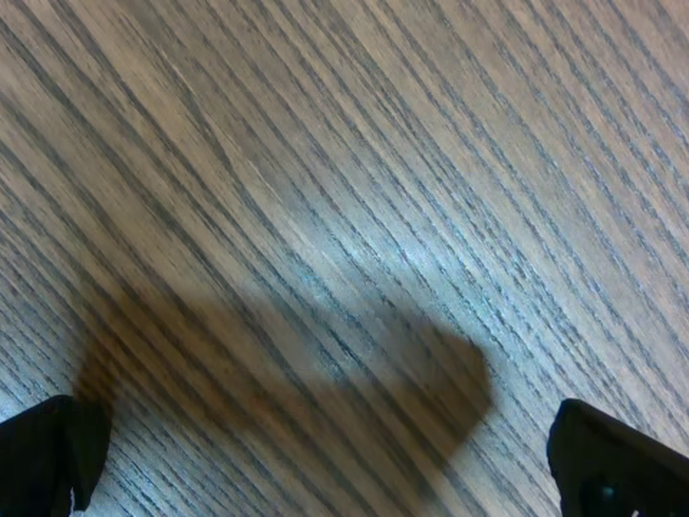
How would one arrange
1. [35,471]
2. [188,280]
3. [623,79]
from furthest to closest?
[623,79]
[188,280]
[35,471]

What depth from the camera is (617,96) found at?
116 millimetres

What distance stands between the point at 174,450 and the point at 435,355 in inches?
2.43

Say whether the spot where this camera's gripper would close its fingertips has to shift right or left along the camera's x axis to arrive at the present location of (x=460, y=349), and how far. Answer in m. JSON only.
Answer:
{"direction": "right", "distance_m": 0.036}

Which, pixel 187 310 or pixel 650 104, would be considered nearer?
pixel 187 310

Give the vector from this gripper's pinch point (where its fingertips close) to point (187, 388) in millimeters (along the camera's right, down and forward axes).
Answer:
(-24, -6, 2)

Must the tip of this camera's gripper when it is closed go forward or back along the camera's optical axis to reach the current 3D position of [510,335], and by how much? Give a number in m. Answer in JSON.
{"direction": "forward", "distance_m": 0.019}

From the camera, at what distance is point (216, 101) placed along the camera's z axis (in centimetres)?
9.4

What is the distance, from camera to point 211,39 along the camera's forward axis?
0.093 m

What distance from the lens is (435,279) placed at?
108 millimetres

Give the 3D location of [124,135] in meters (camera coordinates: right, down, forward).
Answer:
(-0.044, -0.025, 0.090)

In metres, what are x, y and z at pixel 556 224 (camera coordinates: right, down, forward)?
(0.050, -0.008, 0.115)

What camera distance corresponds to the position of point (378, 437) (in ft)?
0.353

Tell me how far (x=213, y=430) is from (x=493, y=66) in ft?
0.334

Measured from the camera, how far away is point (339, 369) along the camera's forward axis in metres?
0.104

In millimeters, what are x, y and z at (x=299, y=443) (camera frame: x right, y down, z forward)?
(-10, 41, 103)

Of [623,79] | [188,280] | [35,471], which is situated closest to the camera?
[35,471]

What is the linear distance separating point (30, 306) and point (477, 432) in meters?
0.103

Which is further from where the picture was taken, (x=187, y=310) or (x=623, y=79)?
(x=623, y=79)

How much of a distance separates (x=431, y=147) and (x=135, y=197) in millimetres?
64

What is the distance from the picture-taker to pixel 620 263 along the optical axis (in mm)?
120

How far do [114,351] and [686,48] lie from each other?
150 millimetres

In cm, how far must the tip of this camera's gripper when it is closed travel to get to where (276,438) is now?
1.1

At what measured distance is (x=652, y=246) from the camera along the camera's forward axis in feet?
0.398

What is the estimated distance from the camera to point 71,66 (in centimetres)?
8.7

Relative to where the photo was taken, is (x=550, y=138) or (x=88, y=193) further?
(x=550, y=138)

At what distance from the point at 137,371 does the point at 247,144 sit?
2.08 inches
